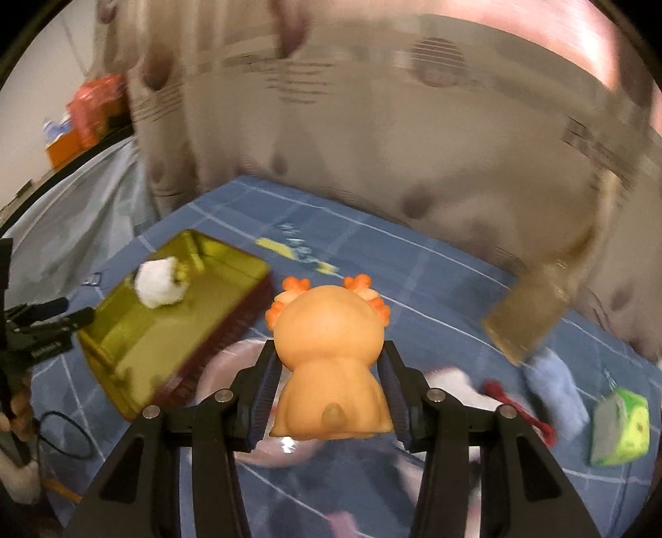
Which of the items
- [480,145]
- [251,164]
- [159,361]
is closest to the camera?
[159,361]

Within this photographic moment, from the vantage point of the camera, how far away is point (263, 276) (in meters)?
0.277

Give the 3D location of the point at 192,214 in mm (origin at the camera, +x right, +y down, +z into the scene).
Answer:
(-270, -131, 437)

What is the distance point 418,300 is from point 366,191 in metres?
0.218

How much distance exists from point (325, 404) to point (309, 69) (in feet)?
1.448

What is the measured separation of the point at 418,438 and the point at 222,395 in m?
0.064

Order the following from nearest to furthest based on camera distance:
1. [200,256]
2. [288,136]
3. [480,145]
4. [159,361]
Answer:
[159,361] → [480,145] → [200,256] → [288,136]

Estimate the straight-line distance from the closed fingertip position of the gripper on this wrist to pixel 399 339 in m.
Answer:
0.172

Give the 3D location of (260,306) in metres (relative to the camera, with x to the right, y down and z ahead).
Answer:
(-0.081, 0.030, 0.291)

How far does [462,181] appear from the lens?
0.325 metres

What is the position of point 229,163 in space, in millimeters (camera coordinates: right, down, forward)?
(-256, -300, 563)

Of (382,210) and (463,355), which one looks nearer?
(463,355)

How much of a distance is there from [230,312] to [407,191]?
324 mm

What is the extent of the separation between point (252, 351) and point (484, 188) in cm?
37.1

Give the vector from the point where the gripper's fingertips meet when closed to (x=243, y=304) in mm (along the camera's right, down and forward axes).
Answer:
(-92, -12, 130)

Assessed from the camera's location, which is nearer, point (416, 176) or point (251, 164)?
point (416, 176)

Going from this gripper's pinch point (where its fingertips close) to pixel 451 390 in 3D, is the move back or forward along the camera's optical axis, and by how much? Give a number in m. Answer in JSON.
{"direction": "forward", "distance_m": 0.063}

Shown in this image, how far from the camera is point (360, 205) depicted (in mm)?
450

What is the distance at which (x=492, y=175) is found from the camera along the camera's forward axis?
0.950 ft

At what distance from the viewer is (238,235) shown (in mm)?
403

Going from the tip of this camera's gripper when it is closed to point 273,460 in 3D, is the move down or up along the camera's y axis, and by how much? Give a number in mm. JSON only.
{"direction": "down", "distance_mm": 76}

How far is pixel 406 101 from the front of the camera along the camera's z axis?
0.282m

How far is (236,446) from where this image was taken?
61 mm

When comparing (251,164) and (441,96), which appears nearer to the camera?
(441,96)

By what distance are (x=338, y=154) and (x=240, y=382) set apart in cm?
41.1

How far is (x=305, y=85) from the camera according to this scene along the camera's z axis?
0.329 metres

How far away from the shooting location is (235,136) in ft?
1.625
